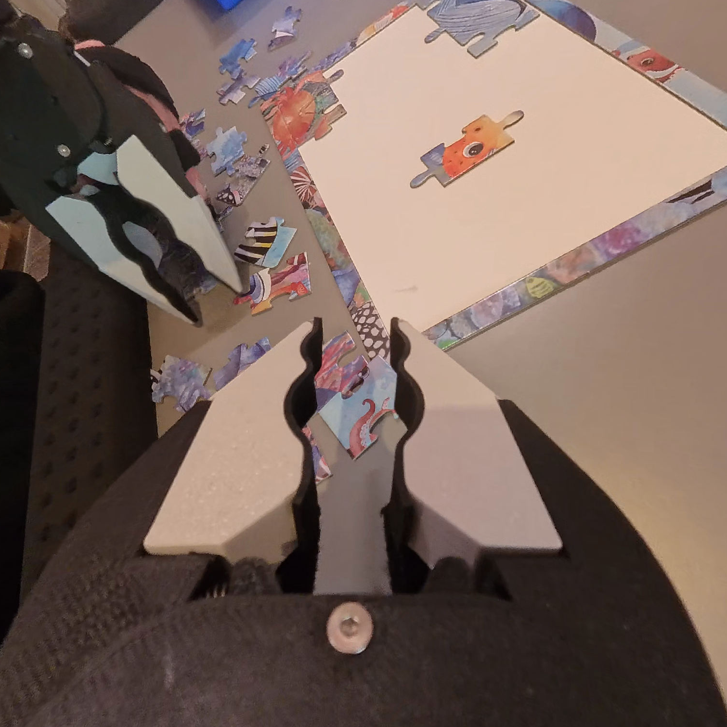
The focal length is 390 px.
Distance of the point at (580,478) from the lens (metres)? Leave out the unit.

0.076

what is distance of the point at (679,154) to the camera
Use metres. Leave out the unit.

0.192

Which is closest to the camera between the point at (333,249) and the point at (292,587)?

point at (292,587)

please estimate depth for the point at (418,434)
Use metres. Leave out the unit.

0.085

Estimate the camera's range to the point at (623,52). Use metres. Leave out the unit.

0.225

distance from camera to the point at (632,468) (metres)? Leave out the unit.

0.155

